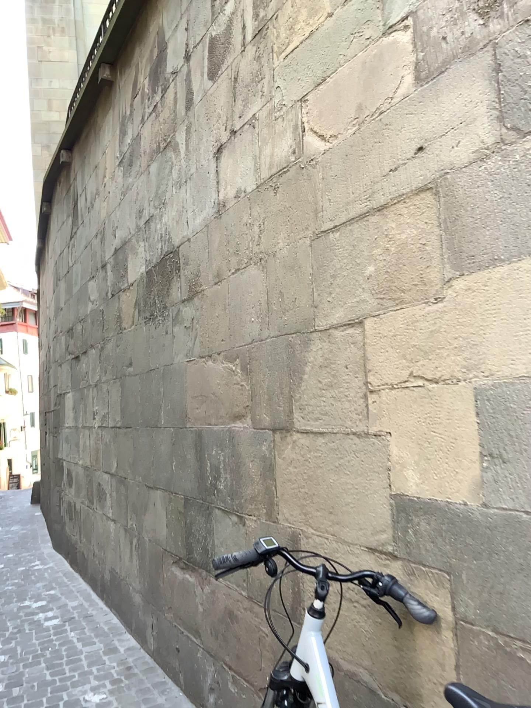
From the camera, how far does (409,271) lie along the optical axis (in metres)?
1.66

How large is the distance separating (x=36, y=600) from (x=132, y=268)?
2.90 metres

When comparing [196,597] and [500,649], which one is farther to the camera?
[196,597]

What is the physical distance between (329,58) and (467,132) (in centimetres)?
74

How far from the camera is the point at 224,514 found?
267cm

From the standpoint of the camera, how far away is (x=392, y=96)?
5.66ft

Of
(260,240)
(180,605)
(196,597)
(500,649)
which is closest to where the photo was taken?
(500,649)

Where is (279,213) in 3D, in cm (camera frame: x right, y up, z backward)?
(5, 53, -225)

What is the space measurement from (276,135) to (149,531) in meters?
2.45

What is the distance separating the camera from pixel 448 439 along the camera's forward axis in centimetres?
152

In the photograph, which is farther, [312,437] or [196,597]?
[196,597]

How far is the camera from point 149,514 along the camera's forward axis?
3609 millimetres

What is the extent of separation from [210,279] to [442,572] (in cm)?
175

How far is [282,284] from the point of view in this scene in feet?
7.30

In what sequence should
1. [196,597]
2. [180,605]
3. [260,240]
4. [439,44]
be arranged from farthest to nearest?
[180,605] → [196,597] → [260,240] → [439,44]

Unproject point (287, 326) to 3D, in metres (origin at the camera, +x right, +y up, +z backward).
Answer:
(0.08, 0.09, -2.19)

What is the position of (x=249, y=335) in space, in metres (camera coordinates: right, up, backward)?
(-0.07, 0.07, -2.46)

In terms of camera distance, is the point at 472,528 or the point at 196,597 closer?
the point at 472,528

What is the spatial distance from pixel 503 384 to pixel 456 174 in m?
0.55

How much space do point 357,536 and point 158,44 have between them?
10.3ft

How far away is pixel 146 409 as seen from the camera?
3705mm

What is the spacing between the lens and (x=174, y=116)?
10.7 ft

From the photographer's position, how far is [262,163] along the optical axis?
2373 mm
